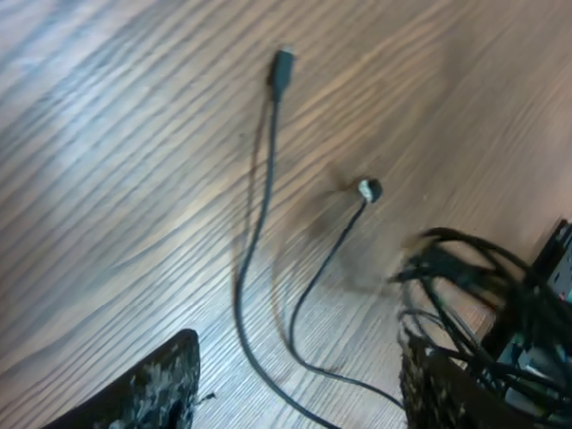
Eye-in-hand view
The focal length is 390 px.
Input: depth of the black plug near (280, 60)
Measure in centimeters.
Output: 25.3
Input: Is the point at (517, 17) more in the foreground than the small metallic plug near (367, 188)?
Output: no
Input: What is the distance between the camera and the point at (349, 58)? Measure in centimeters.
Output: 28.5
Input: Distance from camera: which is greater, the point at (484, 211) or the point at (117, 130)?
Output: point at (484, 211)
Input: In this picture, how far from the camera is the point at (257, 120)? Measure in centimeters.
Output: 25.5
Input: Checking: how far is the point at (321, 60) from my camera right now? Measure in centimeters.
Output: 27.2
